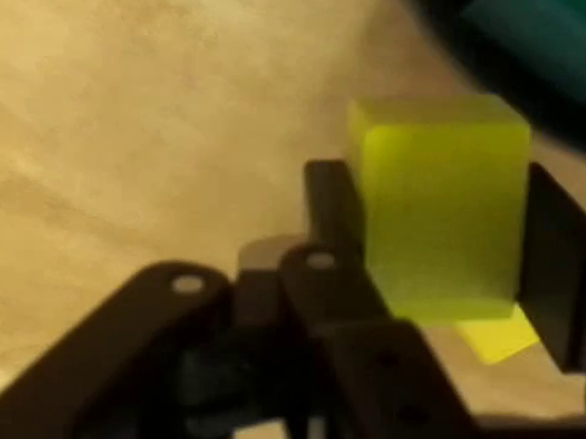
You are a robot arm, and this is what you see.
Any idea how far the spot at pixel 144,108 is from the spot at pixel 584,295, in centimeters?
Close to 17.3 centimeters.
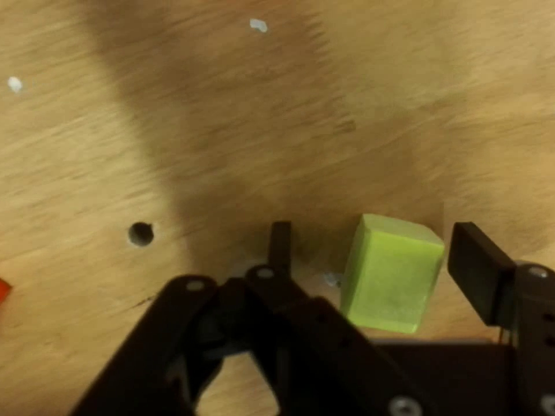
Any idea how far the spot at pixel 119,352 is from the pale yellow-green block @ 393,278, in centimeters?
Close to 8.8 centimeters.
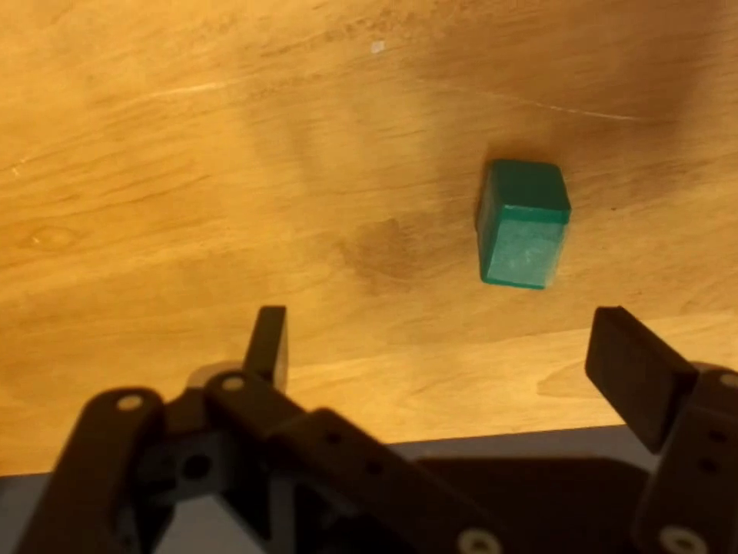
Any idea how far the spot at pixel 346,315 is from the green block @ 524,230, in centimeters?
Close to 10.6 centimeters.
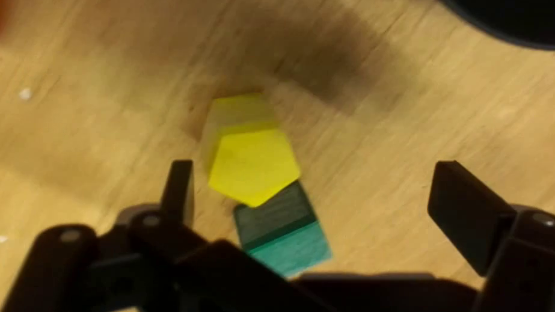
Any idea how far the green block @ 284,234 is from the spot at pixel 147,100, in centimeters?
Close to 9.1 centimeters.
